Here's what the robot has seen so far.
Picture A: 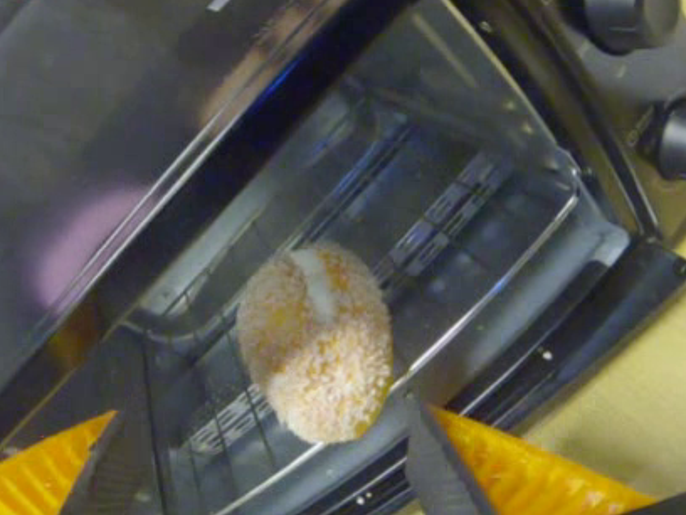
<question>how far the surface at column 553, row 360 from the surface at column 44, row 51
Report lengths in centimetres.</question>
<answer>roughly 58.0 centimeters</answer>
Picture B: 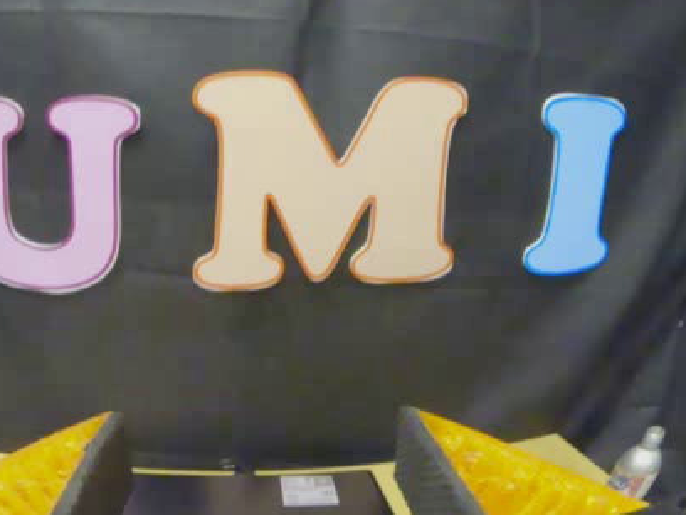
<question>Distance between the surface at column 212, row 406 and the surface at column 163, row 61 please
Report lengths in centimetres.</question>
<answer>roughly 55.1 centimeters</answer>
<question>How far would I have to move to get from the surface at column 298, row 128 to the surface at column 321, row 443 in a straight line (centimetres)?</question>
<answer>roughly 53.7 centimeters</answer>
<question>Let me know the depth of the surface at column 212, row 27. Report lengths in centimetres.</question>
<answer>roughly 62.7 centimeters</answer>
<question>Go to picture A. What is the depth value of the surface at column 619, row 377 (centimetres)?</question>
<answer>roughly 20.9 centimeters</answer>
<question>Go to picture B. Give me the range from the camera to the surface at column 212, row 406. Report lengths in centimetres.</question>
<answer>roughly 75.9 centimeters</answer>
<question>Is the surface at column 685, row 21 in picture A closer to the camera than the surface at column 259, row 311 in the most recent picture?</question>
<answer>yes</answer>
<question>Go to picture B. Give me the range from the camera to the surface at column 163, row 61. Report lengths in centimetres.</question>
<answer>roughly 62.6 centimeters</answer>
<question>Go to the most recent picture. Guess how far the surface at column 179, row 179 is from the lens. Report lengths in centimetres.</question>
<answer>roughly 66.7 centimeters</answer>
